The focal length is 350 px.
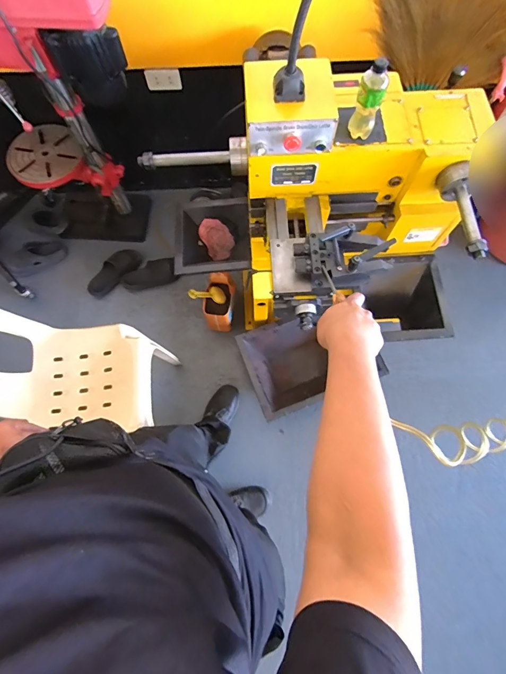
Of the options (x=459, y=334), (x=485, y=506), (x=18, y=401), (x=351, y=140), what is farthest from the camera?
(x=459, y=334)

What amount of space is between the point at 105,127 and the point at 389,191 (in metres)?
1.071

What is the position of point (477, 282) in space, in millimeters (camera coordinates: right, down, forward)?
(994, -243, 1561)

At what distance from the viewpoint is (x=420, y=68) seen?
116.4cm

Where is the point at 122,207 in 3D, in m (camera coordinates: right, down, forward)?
(-0.528, -0.522, 1.425)

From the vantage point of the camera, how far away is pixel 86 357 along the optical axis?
1020 mm

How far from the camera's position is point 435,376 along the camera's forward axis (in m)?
1.454

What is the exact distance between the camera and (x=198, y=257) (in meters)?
1.217

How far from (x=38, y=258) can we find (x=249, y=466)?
126.6 cm

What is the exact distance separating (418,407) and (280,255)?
98.0cm

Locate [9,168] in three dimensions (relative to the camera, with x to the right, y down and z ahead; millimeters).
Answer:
(-857, -594, 1243)

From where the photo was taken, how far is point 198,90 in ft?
3.996

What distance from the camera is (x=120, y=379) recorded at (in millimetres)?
994

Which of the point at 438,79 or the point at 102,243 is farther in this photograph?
the point at 102,243

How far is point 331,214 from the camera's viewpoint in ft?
3.313

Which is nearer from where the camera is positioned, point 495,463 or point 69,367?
point 69,367

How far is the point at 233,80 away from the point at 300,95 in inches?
21.79

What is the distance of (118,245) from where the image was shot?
1.605 meters

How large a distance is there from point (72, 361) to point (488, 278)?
5.544 ft

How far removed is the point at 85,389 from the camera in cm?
100.1

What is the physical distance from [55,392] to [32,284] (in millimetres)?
789

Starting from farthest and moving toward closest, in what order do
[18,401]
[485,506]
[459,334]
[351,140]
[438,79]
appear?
[459,334] > [485,506] > [438,79] > [18,401] > [351,140]

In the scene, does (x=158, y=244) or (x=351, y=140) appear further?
(x=158, y=244)
